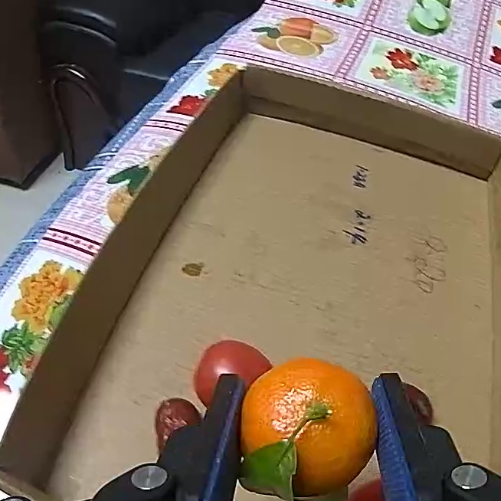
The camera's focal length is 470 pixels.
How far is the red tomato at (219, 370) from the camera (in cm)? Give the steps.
True size ≈ 3.0 cm
Edges: (194, 383), (259, 351)
Size in the image = √((259 - 194)² + (383 - 351)²) = 72 px
Distance = focal length × true size / size in the image = 470 × 3.0 / 72 = 19.6 cm
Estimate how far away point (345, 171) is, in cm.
31.2
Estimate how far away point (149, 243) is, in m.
0.244
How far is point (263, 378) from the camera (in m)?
0.112
